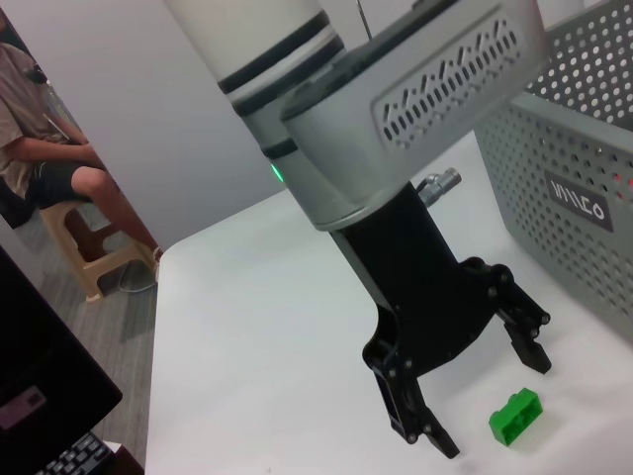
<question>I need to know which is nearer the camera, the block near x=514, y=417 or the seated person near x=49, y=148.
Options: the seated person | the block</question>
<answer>the block</answer>
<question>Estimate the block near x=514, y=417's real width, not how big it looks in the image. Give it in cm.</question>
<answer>1.8 cm</answer>
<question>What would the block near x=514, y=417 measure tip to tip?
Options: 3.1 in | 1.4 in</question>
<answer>1.4 in</answer>
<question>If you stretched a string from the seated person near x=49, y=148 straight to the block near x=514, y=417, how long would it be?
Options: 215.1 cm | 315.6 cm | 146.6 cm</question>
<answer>215.1 cm</answer>
